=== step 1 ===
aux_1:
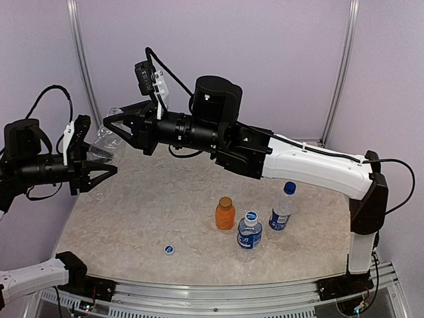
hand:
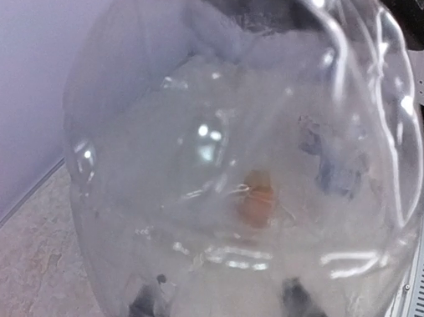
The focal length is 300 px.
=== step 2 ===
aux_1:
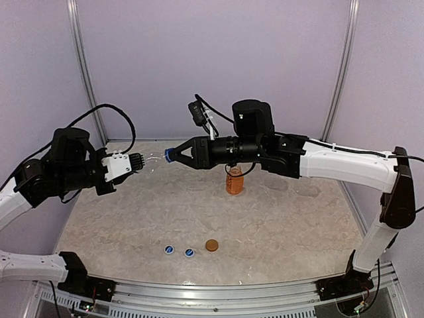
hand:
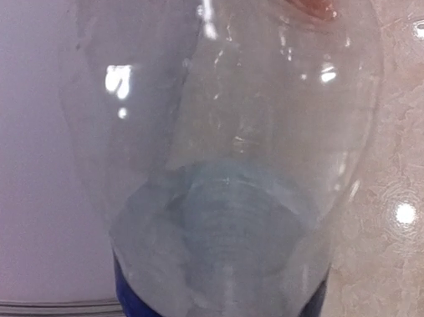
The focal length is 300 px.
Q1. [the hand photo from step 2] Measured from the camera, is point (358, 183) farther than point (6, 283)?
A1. no

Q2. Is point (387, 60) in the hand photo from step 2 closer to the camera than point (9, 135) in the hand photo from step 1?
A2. yes

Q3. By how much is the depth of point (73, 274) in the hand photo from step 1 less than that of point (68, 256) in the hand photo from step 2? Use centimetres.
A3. 9.9

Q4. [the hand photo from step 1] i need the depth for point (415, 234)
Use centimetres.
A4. 44.3

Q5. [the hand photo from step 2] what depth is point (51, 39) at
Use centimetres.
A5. 48.4

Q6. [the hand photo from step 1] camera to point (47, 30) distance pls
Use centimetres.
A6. 55.5

